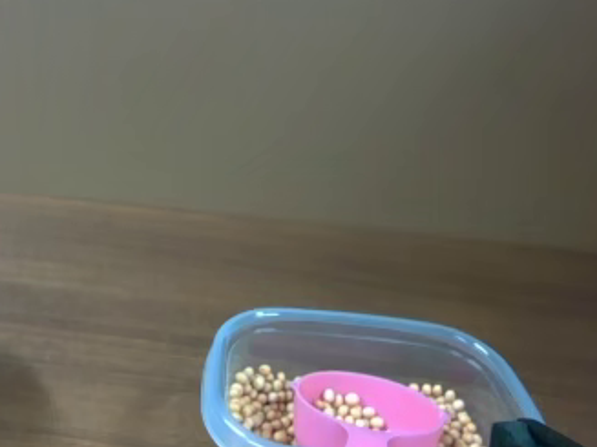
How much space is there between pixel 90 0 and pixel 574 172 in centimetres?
51.2

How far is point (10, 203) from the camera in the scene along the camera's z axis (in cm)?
57.8

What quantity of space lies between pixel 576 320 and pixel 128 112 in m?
0.453

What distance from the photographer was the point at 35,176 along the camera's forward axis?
1.963 feet

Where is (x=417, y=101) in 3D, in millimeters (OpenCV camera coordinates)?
(113, -120, 602)

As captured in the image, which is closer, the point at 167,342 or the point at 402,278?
the point at 167,342

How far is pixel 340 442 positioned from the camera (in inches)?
10.69

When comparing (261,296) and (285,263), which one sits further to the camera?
(285,263)

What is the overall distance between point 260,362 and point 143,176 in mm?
330

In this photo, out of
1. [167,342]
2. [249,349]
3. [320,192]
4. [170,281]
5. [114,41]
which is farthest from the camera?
[320,192]

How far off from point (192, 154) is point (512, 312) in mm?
334

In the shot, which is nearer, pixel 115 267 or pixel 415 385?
pixel 415 385

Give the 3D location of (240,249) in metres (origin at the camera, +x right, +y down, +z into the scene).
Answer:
(-0.058, 0.025, 0.565)

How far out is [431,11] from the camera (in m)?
0.567

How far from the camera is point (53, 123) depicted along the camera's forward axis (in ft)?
1.889

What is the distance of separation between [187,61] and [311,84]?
123 mm

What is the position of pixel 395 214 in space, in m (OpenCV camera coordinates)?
(0.100, -0.010, 0.653)

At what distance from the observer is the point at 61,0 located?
1.734ft

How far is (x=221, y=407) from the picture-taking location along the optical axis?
26.5 cm

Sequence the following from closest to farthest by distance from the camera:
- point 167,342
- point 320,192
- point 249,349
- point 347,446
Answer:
1. point 347,446
2. point 249,349
3. point 167,342
4. point 320,192

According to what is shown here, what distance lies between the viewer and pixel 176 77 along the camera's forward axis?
56.9cm

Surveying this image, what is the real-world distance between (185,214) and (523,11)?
375 millimetres

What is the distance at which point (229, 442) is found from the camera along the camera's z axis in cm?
25.3
